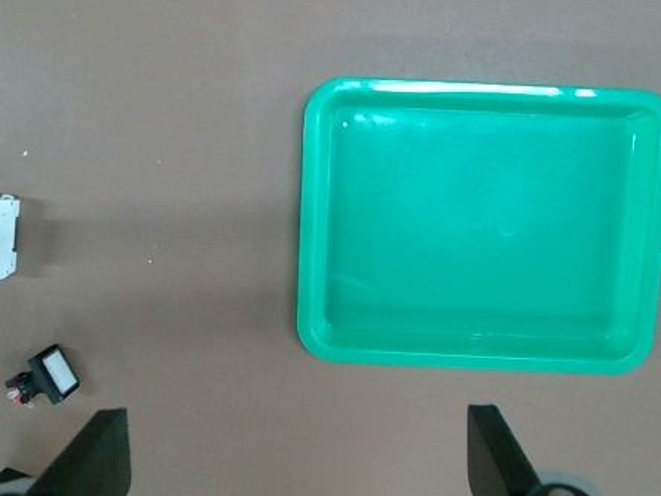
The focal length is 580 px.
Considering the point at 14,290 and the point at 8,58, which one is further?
the point at 14,290

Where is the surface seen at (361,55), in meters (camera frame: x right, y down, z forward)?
(0.029, -0.178, 0.519)

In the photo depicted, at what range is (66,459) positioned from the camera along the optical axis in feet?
0.413

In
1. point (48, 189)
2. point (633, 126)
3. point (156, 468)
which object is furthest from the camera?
point (156, 468)

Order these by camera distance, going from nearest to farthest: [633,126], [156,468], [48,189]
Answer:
[633,126] < [48,189] < [156,468]

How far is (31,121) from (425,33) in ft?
1.249

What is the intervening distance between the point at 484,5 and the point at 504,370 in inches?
13.30

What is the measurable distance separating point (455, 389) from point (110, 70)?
1.484 feet

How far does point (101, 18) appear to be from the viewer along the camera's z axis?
52.1 cm

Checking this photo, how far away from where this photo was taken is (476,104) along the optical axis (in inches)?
20.31

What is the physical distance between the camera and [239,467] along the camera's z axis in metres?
0.602

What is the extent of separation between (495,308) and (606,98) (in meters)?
0.217

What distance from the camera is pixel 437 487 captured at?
0.598 m

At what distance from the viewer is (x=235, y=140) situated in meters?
0.538

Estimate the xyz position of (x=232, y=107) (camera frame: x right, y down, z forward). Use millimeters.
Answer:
(-92, -132, 532)

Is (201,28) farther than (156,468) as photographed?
No

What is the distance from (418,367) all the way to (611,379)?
190mm

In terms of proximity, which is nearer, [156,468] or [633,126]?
[633,126]

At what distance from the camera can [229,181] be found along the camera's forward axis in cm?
54.6

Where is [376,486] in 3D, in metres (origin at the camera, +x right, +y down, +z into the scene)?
(0.047, 0.241, 0.600)

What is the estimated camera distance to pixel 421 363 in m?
0.546

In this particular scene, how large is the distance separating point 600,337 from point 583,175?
0.158m

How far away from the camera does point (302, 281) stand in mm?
546
